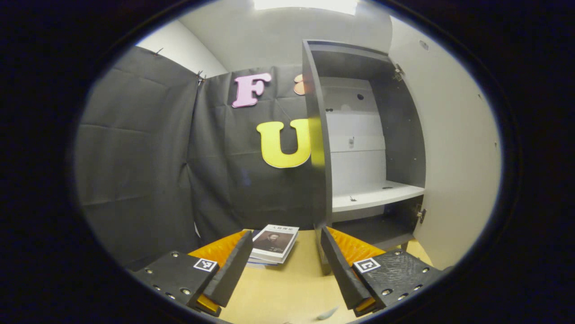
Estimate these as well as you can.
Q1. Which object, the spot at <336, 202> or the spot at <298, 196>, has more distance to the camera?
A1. The more distant is the spot at <298, 196>.

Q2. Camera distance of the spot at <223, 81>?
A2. Close to 885mm.

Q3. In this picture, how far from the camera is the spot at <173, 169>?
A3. About 688mm from the camera.

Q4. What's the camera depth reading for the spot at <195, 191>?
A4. About 828mm from the camera.

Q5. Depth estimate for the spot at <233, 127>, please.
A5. It's roughly 872mm from the lens.

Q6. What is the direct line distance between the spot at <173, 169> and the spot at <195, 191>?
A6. Best guess: 234mm.

